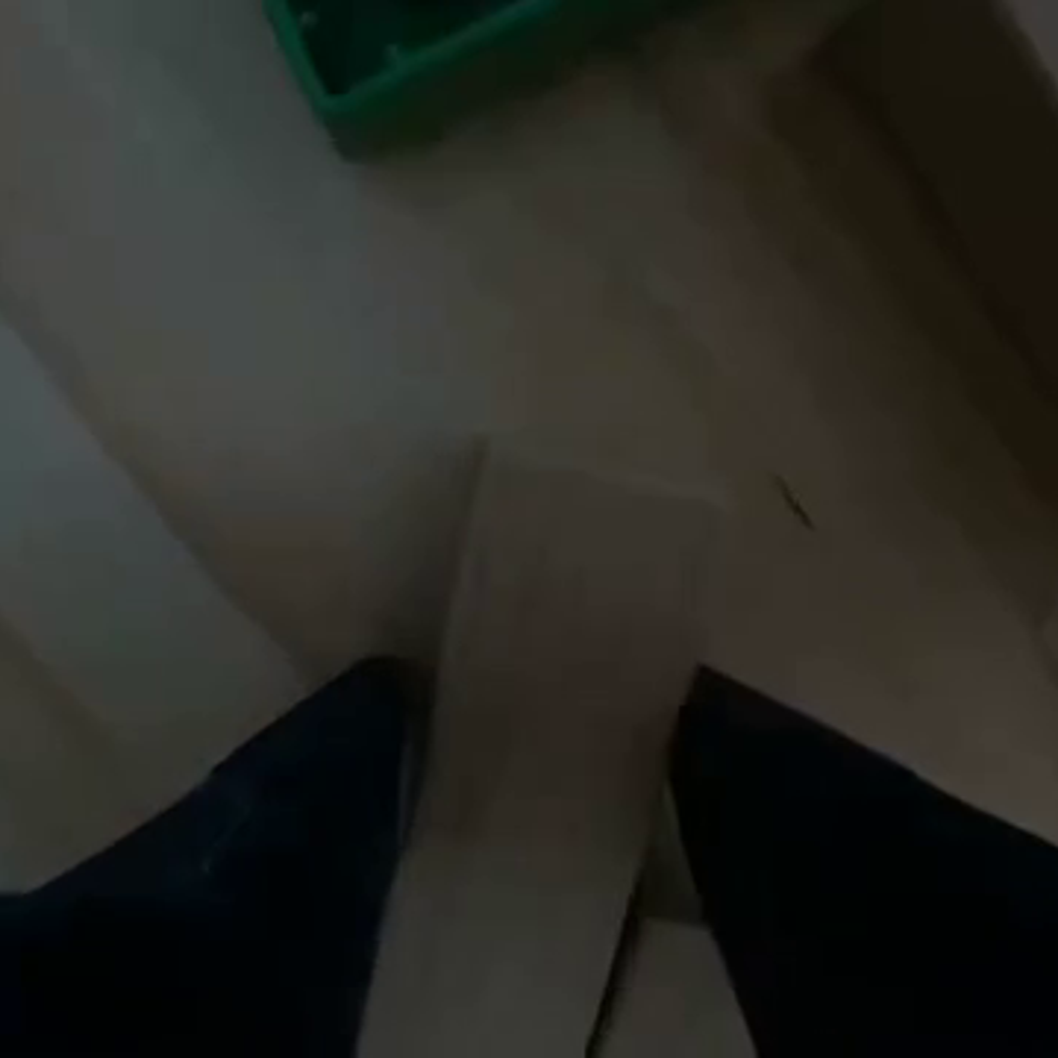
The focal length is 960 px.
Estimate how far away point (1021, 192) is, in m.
0.089
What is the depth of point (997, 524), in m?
0.108
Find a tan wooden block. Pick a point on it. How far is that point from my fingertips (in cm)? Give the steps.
Where the fingertips would meet: at (546, 697), depth ≈ 10.9 cm
Tan wooden block: at (559, 706), depth ≈ 10.3 cm
Ahead = object depth − fingertip depth = 10.3 − 10.9 = -0.6 cm
Right of the fingertips ≈ 0.1 cm
Down from the fingertips ≈ 0.0 cm
Total distance = √(ahead² + right² + down²) = √((-0.6)² + 0.1² + 0.0²) = 0.6 cm
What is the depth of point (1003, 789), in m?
0.114
